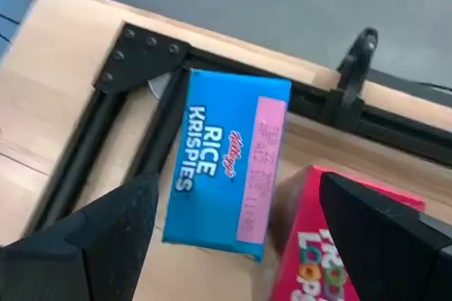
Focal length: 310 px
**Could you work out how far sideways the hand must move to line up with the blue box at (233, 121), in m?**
left by 0.003 m

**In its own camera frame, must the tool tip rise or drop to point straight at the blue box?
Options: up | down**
up

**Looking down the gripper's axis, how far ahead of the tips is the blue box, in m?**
0.015 m

